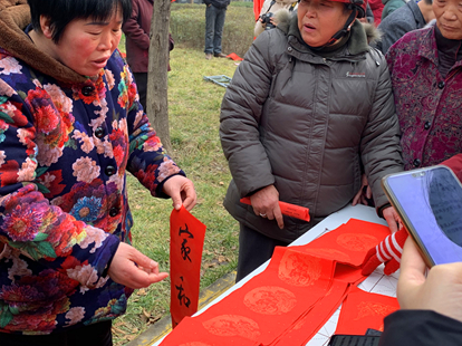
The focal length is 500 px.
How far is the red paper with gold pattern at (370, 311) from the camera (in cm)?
145.4
